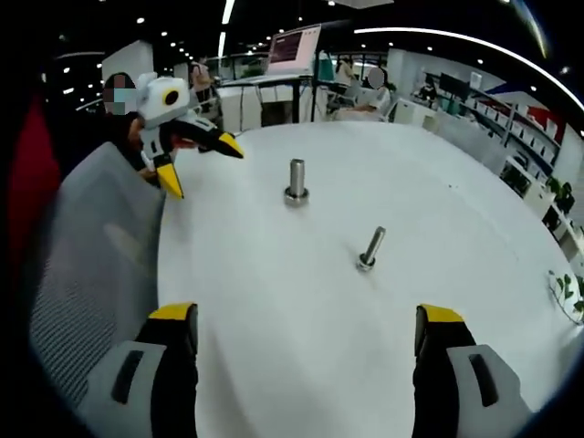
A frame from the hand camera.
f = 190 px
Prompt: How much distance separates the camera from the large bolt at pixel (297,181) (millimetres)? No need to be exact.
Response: Approx. 253 millimeters

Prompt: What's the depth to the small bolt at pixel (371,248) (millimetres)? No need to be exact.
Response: Approx. 181 millimeters

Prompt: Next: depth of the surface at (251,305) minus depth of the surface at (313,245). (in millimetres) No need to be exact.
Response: Approx. -56 millimeters

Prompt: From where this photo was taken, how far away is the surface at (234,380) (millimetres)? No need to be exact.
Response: Approx. 117 millimeters

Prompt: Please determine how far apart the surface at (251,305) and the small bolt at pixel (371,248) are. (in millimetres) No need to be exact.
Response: Approx. 130 millimeters

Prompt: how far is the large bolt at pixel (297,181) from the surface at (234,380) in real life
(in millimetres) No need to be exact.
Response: Approx. 238 millimeters

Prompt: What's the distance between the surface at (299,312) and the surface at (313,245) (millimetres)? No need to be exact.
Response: Approx. 84 millimeters

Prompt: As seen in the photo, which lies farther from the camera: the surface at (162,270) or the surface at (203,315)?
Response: The surface at (162,270)

